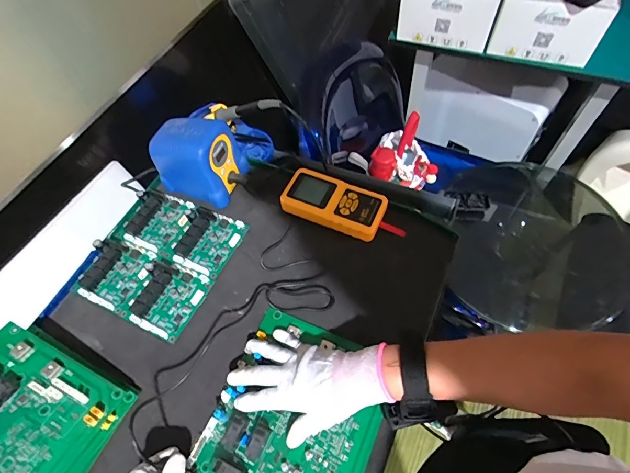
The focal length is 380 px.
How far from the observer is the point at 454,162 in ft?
3.599

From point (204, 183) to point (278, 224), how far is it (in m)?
0.118

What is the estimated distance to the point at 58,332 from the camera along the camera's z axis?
0.484 meters

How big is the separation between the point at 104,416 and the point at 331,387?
9.79 inches

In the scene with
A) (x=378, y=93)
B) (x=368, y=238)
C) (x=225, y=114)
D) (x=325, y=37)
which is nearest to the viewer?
(x=368, y=238)

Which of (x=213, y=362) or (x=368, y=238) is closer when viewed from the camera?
(x=213, y=362)

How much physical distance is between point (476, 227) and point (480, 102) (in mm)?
384

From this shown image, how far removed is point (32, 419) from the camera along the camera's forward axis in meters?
0.392

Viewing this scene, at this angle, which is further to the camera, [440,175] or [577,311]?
[440,175]

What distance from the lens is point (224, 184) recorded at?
555mm

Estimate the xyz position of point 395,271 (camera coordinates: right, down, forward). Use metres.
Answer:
(0.108, 0.047, 0.506)

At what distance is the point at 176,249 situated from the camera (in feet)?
1.739

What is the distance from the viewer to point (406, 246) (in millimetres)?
519

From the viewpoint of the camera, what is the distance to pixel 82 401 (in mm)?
407

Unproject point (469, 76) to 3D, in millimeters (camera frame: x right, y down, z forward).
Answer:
(414, -428, 1013)

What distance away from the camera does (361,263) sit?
19.81 inches

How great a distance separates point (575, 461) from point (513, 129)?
0.948 metres

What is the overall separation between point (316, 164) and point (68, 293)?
1.327 ft

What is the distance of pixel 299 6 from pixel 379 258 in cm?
85.9

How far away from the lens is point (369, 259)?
50.9 centimetres

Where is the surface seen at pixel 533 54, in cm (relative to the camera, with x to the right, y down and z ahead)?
(47.2, -39.3, 81.5)

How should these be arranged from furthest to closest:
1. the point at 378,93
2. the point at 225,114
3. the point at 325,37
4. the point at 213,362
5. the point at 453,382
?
the point at 325,37 > the point at 378,93 > the point at 225,114 > the point at 213,362 > the point at 453,382

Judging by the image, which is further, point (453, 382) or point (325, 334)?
point (325, 334)
